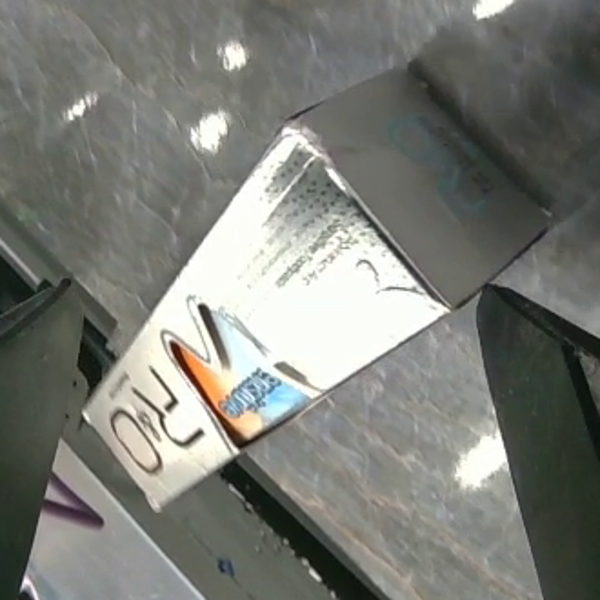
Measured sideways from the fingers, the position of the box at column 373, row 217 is 1.8 centimeters right.
